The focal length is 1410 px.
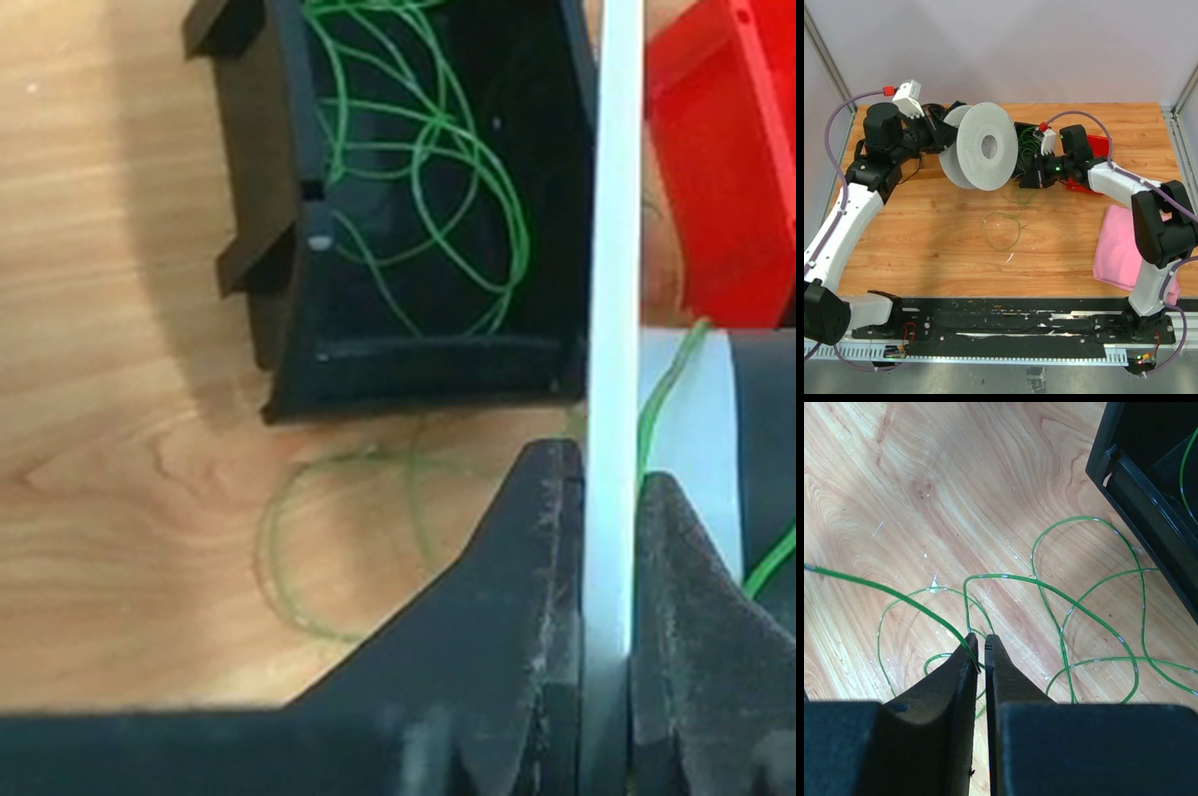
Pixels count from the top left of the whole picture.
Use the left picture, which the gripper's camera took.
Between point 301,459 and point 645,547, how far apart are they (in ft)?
1.220

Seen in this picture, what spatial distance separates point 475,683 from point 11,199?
40.7 centimetres

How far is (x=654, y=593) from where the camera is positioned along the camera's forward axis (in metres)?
0.103

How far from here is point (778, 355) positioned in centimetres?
16.9

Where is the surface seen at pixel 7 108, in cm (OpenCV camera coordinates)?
(-12.4, -9.4, 47.3)

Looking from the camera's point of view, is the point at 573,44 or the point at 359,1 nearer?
the point at 573,44

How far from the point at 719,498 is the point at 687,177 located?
17.38 inches

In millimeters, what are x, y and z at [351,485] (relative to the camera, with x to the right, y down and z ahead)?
(-13, 29, 486)

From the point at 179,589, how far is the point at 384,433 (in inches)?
3.55

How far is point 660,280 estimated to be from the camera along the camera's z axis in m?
0.571

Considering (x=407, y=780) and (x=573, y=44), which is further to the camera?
(x=573, y=44)

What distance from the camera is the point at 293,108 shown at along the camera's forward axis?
0.425 meters

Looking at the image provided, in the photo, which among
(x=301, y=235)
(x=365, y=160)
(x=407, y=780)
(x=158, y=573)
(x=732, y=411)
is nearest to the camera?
(x=407, y=780)

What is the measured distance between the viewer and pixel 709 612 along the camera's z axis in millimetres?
98

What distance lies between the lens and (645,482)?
0.440ft

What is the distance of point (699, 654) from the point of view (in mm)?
91

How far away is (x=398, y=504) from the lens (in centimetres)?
49.1
